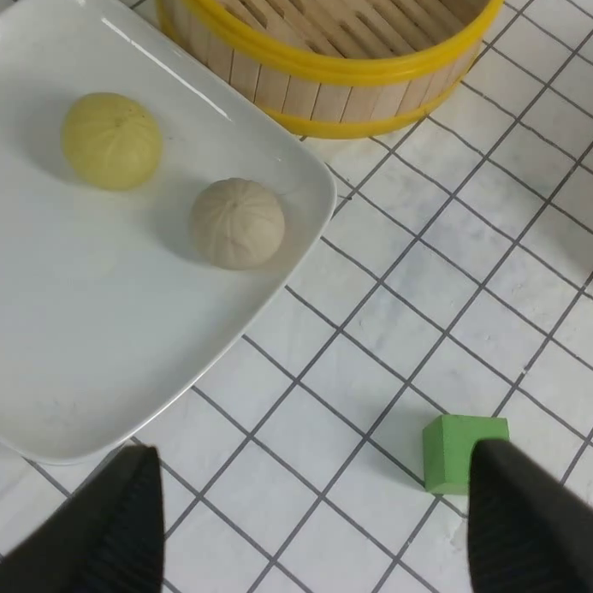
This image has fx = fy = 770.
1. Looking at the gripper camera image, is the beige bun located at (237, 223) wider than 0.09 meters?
nope
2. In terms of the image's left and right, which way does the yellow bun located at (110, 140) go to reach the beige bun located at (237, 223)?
right
